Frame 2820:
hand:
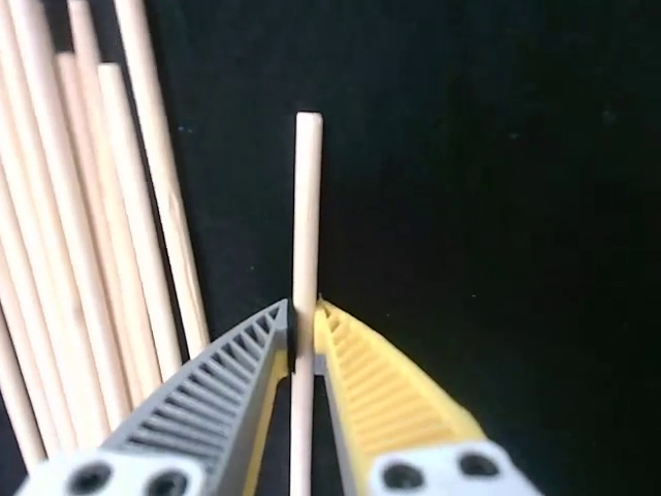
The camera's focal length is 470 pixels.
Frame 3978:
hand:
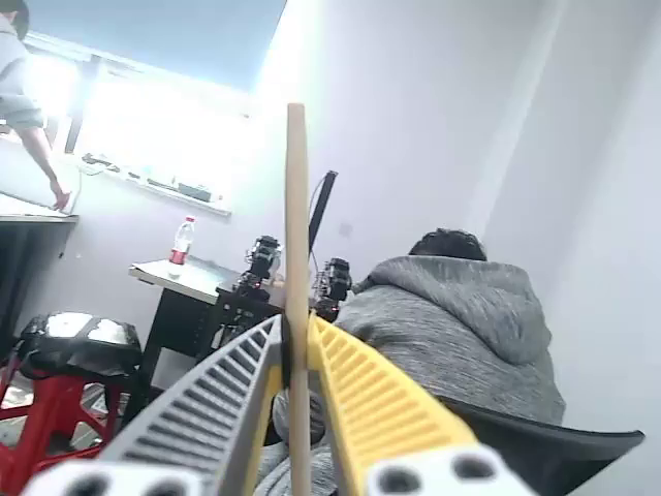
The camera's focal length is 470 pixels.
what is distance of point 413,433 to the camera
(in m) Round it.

0.09 m

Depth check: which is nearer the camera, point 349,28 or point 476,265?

point 476,265

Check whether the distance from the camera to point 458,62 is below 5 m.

yes

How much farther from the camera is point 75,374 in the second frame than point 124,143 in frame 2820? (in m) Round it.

1.31 m

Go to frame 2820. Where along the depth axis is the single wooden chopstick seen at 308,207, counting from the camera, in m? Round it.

0.13 m

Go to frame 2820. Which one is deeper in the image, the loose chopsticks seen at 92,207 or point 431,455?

the loose chopsticks seen at 92,207

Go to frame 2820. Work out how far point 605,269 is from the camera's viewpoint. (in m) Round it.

0.12 m

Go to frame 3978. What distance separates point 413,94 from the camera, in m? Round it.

2.10 m

